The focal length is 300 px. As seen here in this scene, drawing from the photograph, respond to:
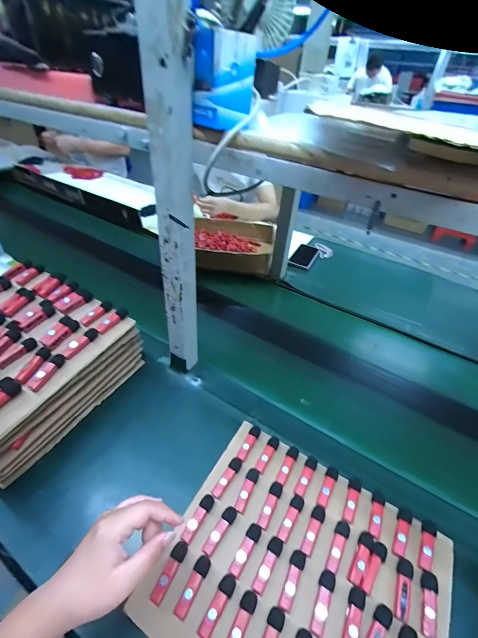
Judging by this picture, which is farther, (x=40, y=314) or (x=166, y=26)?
(x=40, y=314)

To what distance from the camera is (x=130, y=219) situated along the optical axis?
1.21 m

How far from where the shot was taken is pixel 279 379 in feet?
2.24

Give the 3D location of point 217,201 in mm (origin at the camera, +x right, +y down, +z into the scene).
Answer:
(-83, -456, 1181)

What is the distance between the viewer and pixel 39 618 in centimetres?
26.7

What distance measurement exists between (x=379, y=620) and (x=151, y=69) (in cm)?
69.3

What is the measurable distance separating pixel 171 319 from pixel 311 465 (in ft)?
1.15

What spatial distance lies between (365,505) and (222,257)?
68.9cm

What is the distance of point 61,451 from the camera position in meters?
0.53

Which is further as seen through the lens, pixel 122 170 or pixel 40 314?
pixel 122 170

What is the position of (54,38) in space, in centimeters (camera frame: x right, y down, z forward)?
(-28.4, -43.2, 47.0)

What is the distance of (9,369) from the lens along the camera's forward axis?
0.50 meters

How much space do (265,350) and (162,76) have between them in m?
0.59

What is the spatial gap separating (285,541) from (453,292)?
97.5 centimetres

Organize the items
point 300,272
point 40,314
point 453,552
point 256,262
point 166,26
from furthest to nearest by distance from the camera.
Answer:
point 300,272 > point 256,262 > point 40,314 > point 453,552 > point 166,26

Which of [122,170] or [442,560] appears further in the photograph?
[122,170]

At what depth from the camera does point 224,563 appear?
407mm

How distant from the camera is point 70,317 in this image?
0.56m

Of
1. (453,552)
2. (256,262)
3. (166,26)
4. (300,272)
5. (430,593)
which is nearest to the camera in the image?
(166,26)

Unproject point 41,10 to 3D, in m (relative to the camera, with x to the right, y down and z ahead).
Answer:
(-0.284, -0.444, 0.439)

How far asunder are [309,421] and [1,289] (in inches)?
26.47

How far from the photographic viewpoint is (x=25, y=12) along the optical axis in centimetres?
43.6

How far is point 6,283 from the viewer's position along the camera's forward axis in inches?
25.16
